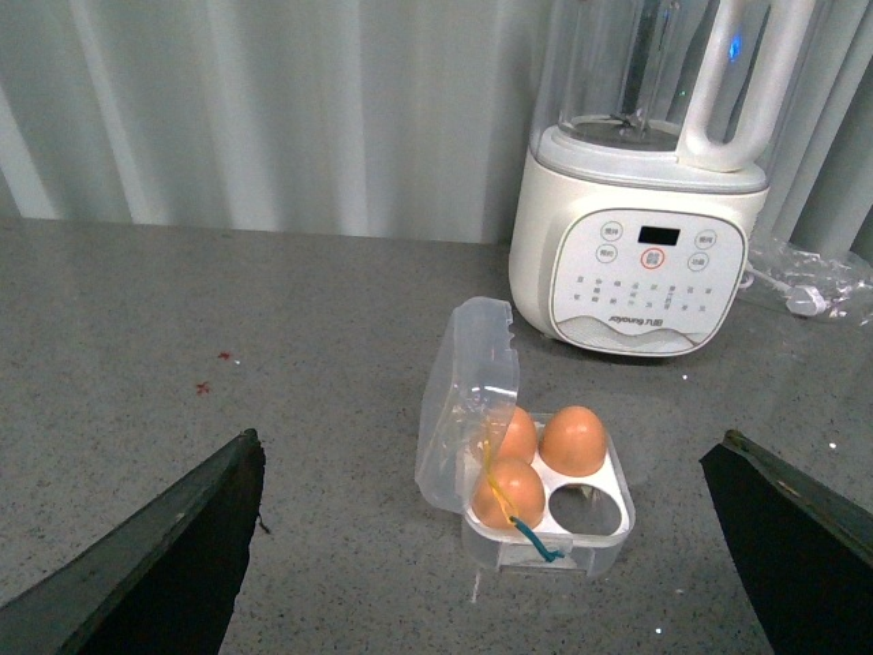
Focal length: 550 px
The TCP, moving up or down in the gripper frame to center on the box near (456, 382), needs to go 67 mm down.
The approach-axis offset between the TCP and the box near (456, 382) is 118 mm.
